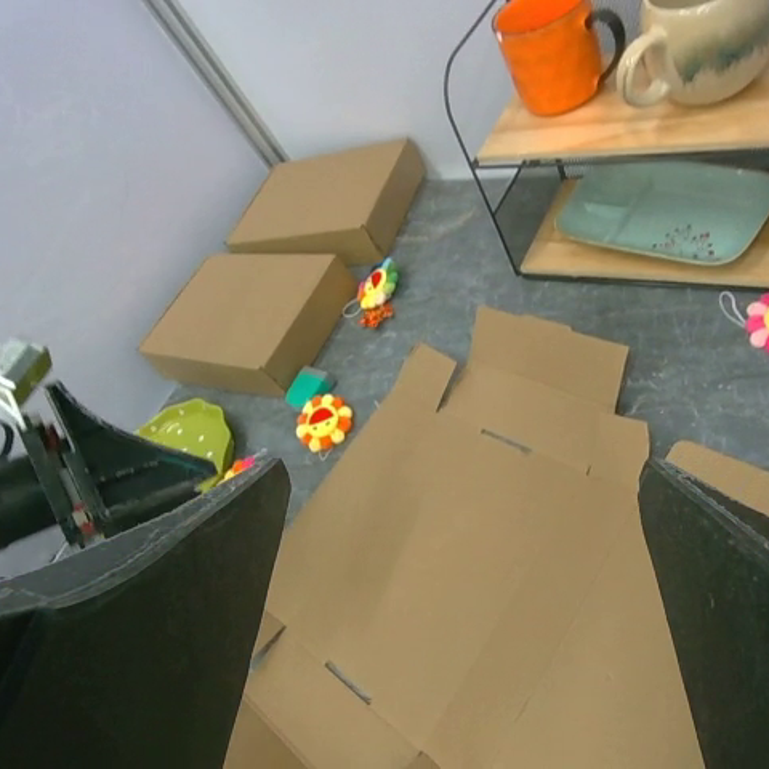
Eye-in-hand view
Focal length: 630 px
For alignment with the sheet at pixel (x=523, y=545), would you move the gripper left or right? right
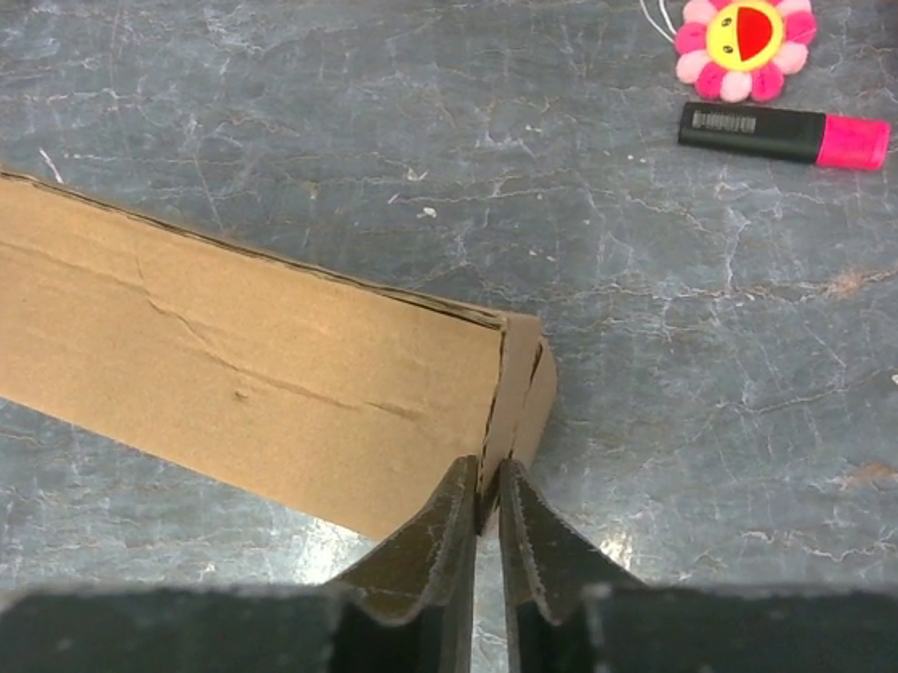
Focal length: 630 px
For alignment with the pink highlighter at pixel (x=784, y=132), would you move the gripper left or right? right
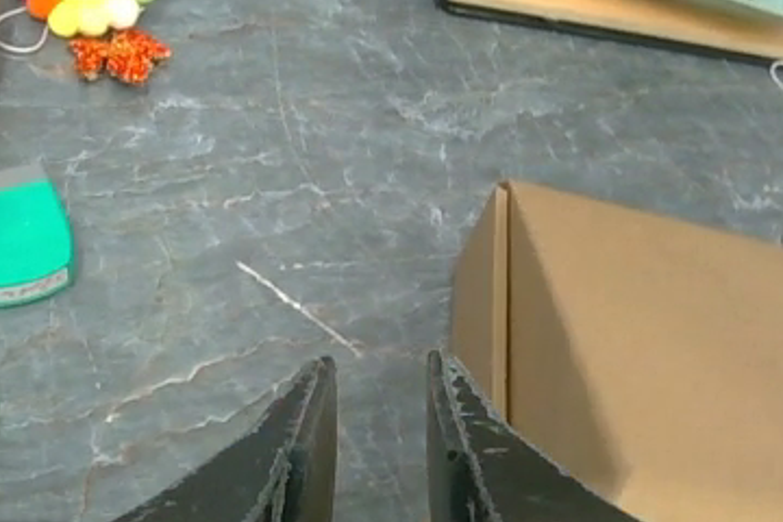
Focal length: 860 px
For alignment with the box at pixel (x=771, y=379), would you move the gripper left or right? right
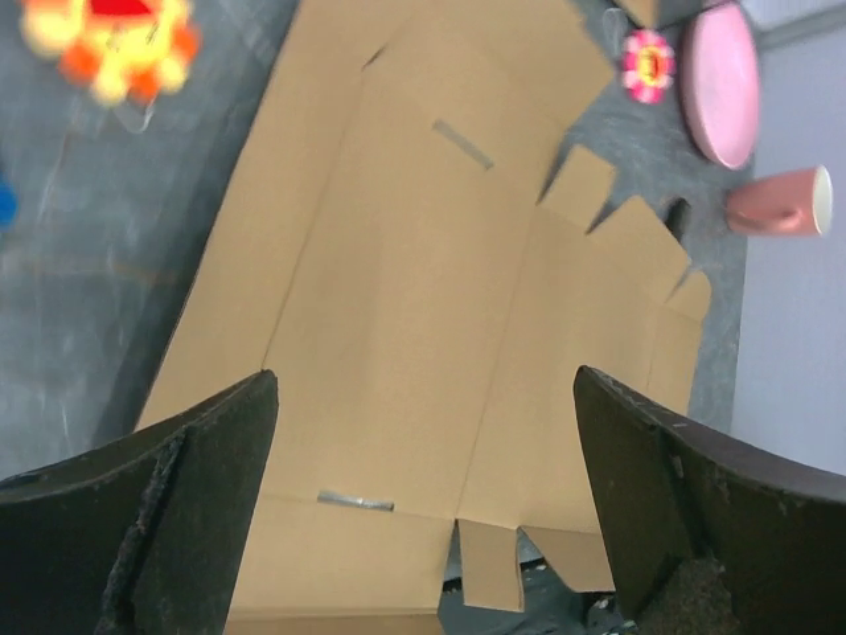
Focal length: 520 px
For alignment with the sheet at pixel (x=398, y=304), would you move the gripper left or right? left
